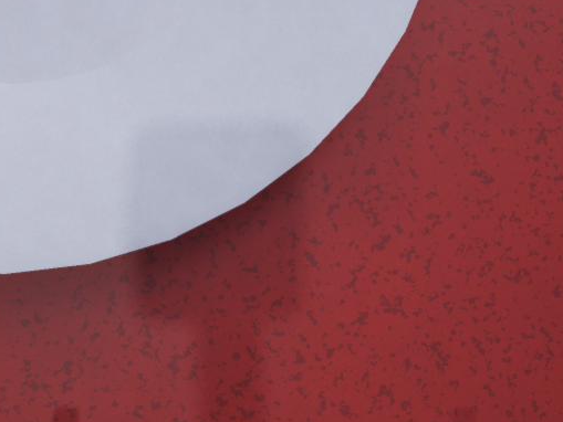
Q1. Say how far the spot at pixel (207, 397) is from the spot at pixel (157, 54). Measure in inches. Roughly is fine. Return JSON.
A1. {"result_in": 3}

Q2. Checking: how far is the spot at pixel (258, 267) from my camera right now? Measure in inches. Roughly is fine. Return JSON.
A2. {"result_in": 8}

Q3. the depth at the spot at pixel (392, 318)? Measure in inches. Roughly is fine. Return JSON.
A3. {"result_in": 8}

Q4. what is distance of the spot at pixel (41, 74) to the camera
Measure in inches. Roughly is fine. Return JSON.
A4. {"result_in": 7}

Q5. At what distance from the camera does the spot at pixel (207, 397) appear? Measure in inches. Roughly is fine. Return JSON.
A5. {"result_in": 8}

